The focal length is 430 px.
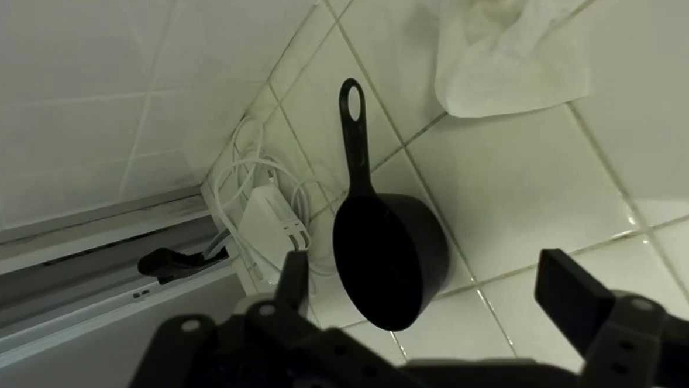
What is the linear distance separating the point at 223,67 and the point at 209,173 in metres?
0.226

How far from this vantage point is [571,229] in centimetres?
23.3

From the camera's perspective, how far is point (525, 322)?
26.9 cm

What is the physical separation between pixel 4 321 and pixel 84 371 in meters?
0.251

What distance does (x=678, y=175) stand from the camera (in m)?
0.193

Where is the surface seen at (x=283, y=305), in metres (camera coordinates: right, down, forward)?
(-0.016, 0.029, 0.112)

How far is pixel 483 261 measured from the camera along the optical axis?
0.280m

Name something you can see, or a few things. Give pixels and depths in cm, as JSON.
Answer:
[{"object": "matt black cup", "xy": [388, 258], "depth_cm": 30.7}]

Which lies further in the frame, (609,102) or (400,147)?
(400,147)

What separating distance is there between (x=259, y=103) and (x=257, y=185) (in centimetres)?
9.1

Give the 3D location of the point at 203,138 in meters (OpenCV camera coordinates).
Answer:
(-0.152, -0.059, 0.463)

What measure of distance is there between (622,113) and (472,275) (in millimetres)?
136

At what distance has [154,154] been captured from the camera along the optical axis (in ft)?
1.474

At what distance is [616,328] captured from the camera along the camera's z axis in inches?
3.70

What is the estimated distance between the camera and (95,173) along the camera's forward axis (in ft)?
1.412

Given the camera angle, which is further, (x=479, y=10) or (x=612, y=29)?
(x=479, y=10)

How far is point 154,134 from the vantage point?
411 mm

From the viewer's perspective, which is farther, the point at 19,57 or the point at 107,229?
the point at 107,229
